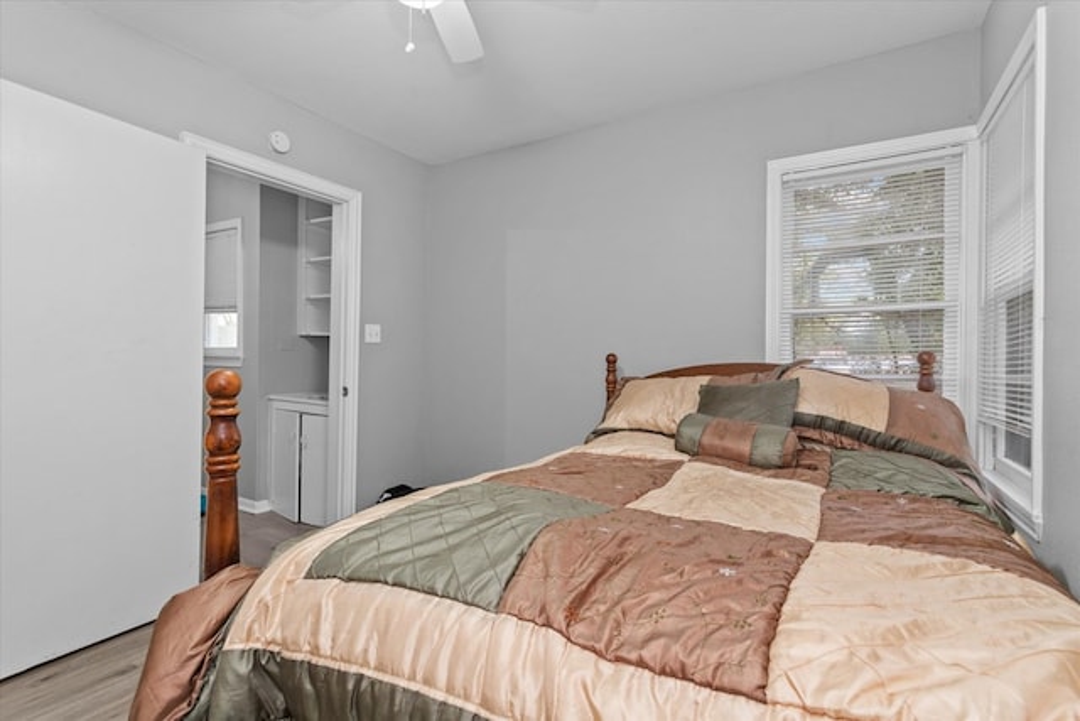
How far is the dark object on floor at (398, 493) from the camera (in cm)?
352.9
